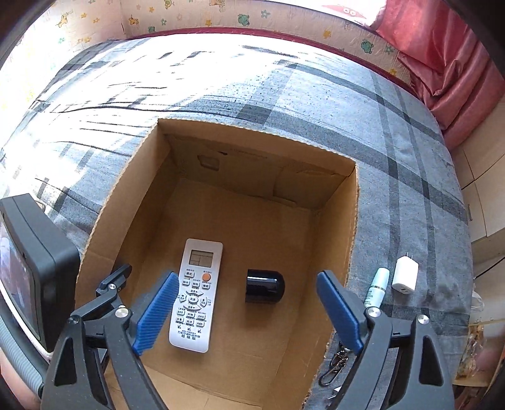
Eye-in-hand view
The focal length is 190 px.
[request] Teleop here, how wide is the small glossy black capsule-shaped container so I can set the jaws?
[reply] ~4.1 cm.
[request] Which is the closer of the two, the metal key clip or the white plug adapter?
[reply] The metal key clip.
